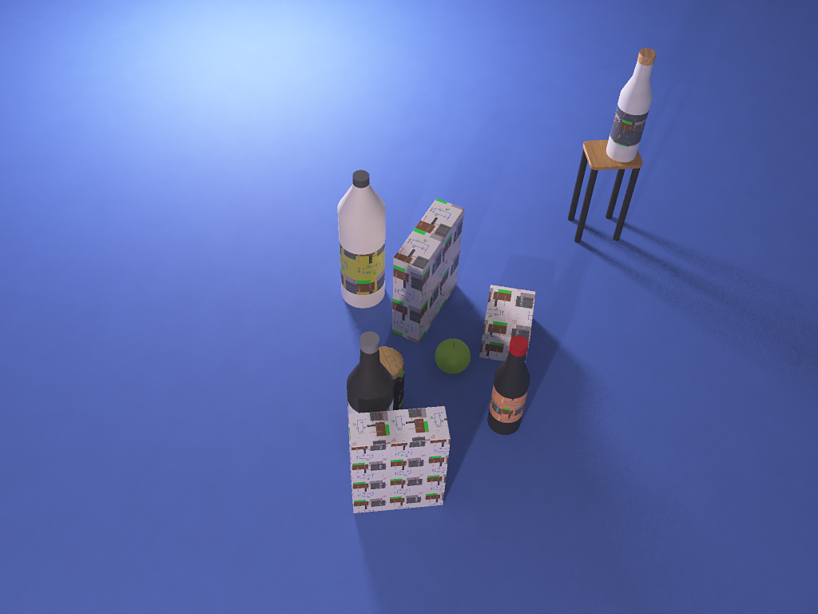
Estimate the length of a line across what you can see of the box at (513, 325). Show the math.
Real span ≈ 8.5 cm
Endpoints: (485, 321), (530, 328)
Span in the image = sqrt((530 - 485)^2 + (328 - 321)^2) = 46 px
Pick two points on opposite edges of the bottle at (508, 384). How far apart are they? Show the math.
Real span ≈ 5.7 cm
Endpoints: (493, 381), (527, 388)
Span in the image = sqrt((527 - 493)^2 + (388 - 381)^2) = 35 px
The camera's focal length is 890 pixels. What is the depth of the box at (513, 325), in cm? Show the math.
Depth = focal length * real span / span in the image = 890 * 8.5 / 46 = 164.5 cm
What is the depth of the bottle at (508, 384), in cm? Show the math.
Depth = focal length * real span / span in the image = 890 * 5.7 / 35 = 144.9 cm
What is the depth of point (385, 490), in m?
1.448
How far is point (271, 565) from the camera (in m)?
1.434
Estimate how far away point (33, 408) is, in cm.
161.3
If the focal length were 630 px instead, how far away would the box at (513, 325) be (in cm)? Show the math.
Depth = focal length * real span / span in the image = 630 * 8.5 / 46 = 116.4 cm
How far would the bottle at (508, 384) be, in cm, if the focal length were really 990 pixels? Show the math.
Depth = focal length * real span / span in the image = 990 * 5.7 / 35 = 161.2 cm
